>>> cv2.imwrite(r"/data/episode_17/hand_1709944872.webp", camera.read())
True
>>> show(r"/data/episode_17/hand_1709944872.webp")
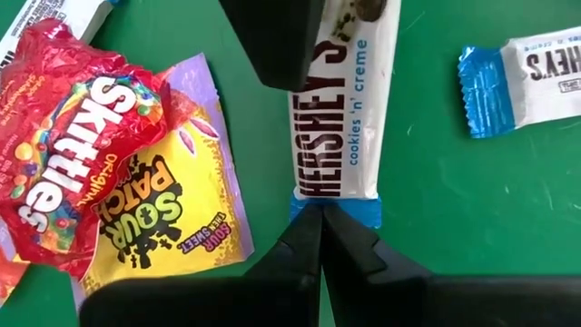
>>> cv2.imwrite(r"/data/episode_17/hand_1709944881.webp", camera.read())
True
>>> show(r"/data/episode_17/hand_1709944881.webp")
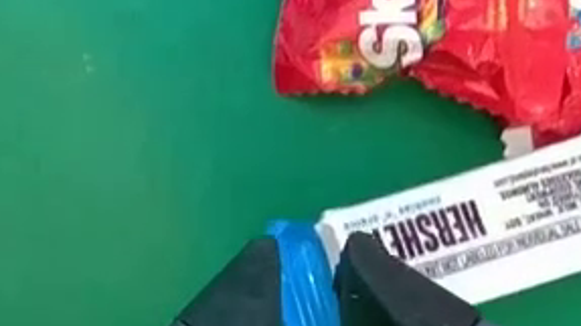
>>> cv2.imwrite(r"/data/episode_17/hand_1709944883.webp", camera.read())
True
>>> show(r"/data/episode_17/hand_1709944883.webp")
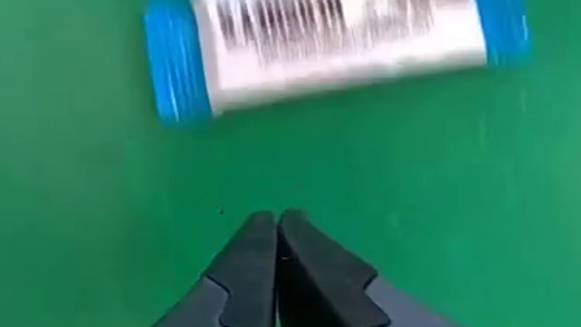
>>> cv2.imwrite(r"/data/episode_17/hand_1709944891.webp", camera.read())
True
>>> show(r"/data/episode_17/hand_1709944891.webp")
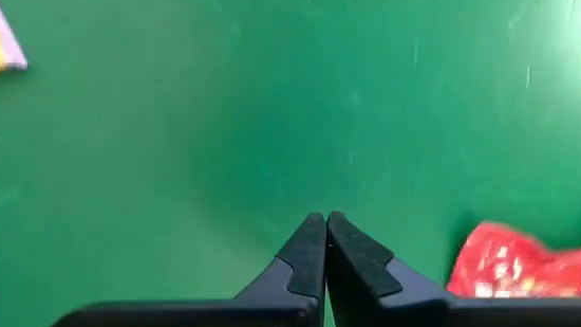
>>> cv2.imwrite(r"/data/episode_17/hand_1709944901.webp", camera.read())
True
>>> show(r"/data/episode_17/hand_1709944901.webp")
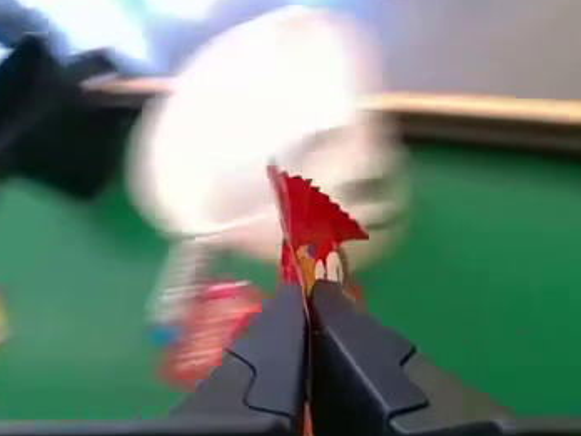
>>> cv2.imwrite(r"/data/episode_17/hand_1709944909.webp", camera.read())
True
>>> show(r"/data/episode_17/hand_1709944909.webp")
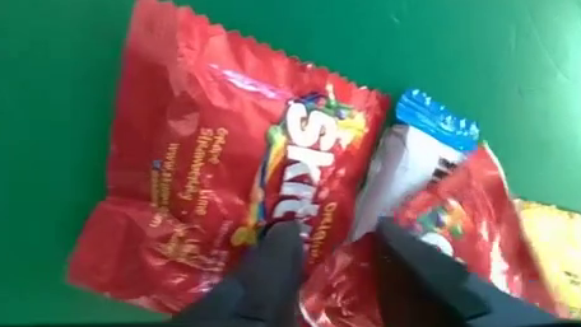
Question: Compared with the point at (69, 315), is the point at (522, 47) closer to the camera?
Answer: No.

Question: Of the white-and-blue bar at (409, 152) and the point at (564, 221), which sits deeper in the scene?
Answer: The point at (564, 221) is the more distant one.

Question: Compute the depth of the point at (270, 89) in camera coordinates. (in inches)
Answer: It's roughly 3.8 inches from the lens.

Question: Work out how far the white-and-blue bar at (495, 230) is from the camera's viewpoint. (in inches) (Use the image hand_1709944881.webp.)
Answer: Approximately 6.0 inches.

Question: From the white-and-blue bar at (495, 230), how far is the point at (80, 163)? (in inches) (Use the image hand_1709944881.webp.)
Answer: About 3.9 inches.

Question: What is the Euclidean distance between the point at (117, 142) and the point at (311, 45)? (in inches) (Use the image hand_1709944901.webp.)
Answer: Estimated: 10.1 inches.

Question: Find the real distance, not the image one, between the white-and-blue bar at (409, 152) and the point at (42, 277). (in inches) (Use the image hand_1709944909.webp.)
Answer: That's roughly 3.9 inches.

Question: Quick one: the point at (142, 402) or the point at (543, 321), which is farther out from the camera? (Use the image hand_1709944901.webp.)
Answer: The point at (142, 402) is the more distant one.

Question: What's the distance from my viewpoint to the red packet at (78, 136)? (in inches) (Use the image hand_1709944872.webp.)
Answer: 3.7 inches or so.

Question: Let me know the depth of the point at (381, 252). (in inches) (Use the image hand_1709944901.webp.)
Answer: I'd estimate 14.3 inches.

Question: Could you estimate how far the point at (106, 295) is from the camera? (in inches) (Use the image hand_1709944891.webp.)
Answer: 6.1 inches from the camera.

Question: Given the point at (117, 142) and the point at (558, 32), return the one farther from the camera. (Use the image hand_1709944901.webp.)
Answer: The point at (558, 32) is farther.

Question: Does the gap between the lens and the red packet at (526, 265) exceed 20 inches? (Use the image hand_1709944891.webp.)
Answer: No.

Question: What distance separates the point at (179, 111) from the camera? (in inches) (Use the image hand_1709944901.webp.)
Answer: It's 13.8 inches away.

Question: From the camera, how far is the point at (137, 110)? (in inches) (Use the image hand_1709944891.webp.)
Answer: The point at (137, 110) sits about 5.9 inches away.

